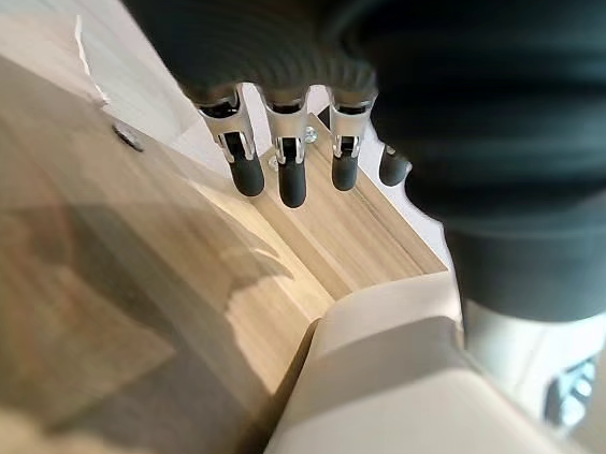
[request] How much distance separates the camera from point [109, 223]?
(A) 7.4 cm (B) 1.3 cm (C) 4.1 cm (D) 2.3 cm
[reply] A
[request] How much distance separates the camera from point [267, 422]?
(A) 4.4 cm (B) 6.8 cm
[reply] B
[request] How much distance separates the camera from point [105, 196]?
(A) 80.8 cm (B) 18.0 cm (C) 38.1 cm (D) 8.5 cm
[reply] D
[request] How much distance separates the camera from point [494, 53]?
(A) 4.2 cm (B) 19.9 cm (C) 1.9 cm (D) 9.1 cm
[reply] A
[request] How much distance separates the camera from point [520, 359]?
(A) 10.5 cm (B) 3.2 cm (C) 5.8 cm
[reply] C
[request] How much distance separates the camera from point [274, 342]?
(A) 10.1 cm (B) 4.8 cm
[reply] A
